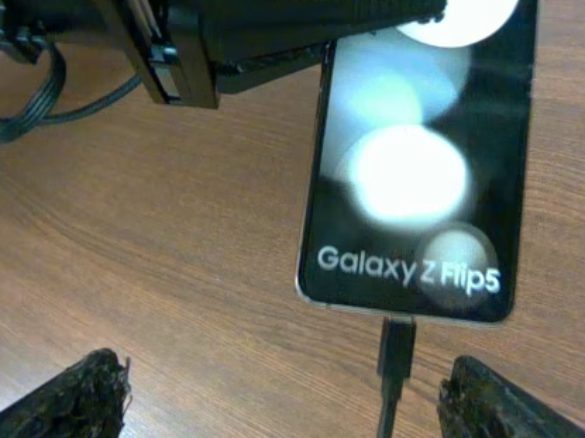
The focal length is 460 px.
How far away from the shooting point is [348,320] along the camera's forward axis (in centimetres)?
35.8

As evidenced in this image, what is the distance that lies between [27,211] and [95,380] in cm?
54.0

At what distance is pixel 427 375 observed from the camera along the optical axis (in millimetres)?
322

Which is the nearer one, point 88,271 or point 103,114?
point 88,271

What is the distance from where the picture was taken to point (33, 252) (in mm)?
507

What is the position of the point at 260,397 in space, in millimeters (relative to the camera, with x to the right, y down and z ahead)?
(-25, 137, 353)

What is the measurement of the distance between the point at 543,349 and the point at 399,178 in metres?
0.228

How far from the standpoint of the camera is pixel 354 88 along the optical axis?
158 mm

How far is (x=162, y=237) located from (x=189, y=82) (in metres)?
0.322

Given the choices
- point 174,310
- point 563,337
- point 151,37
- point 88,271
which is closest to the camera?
point 151,37

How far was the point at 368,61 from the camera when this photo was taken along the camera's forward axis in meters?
0.160

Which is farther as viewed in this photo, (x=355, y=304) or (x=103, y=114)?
(x=103, y=114)

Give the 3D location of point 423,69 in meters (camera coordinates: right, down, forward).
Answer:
(0.045, -0.051, 0.157)

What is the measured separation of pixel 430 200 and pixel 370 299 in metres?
0.037

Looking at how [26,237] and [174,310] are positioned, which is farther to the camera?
[26,237]

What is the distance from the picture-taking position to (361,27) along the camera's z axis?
0.146 meters

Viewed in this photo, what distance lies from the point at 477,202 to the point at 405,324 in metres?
0.045

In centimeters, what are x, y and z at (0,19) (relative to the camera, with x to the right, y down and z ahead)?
(-8.7, -5.9, 13.2)

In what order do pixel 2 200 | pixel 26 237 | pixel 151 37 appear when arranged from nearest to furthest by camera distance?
pixel 151 37
pixel 26 237
pixel 2 200

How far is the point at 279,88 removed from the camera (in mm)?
498

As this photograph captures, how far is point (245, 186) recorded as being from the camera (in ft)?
1.481

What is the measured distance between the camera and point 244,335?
380 millimetres

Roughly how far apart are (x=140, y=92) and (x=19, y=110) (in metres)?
0.216
